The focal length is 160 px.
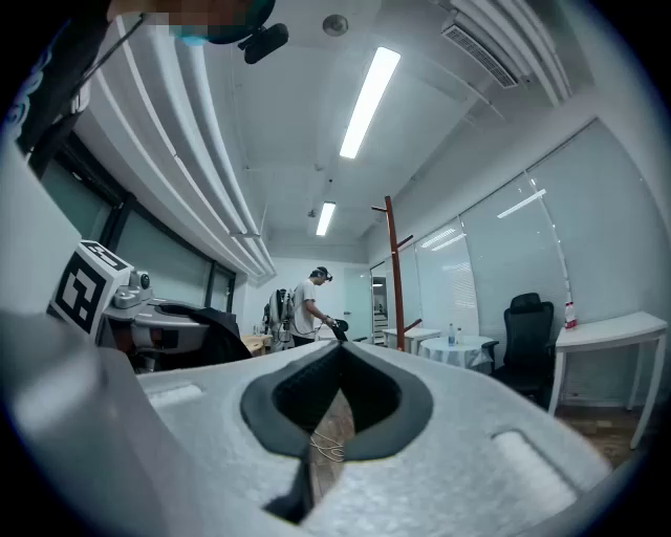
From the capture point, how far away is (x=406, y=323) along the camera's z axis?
296.7cm

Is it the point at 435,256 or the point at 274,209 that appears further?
the point at 274,209

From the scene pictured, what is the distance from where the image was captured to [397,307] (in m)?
0.671

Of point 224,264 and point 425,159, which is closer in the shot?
point 425,159

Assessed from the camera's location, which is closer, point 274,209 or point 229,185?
point 229,185

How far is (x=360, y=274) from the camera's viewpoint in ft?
16.023

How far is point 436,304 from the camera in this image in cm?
229.2

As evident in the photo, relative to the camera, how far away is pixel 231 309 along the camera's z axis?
111.30 inches

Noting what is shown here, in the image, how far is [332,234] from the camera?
4991mm

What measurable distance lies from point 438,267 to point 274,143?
3166 mm

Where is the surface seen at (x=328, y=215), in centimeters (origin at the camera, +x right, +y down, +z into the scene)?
(-17.9, -93.4, 292.8)

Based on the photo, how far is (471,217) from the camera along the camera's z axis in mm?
1786

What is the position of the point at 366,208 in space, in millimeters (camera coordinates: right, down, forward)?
(680, -1360, 3661)

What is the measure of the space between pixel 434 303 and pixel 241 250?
3411 millimetres

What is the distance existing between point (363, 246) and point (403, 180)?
106.75 inches

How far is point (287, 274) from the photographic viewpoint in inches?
168.82

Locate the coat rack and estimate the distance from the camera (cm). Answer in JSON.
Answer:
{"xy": [394, 266], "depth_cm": 71.9}

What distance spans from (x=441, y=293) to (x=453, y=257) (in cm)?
58.4
